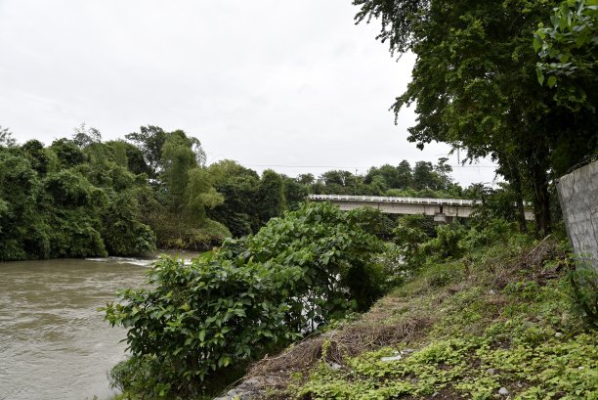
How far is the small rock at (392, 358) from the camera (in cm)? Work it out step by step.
Edge pixels: (380, 360), (402, 356)
Physical size ≈ 18.7 cm
Size in the image = √((402 − 380)² + (360 − 356)²) = 22 px
Focal length ≈ 420 px
Depth = focal length × physical size ÷ size in the image = 420 × 18.7 ÷ 22 = 357.0 cm
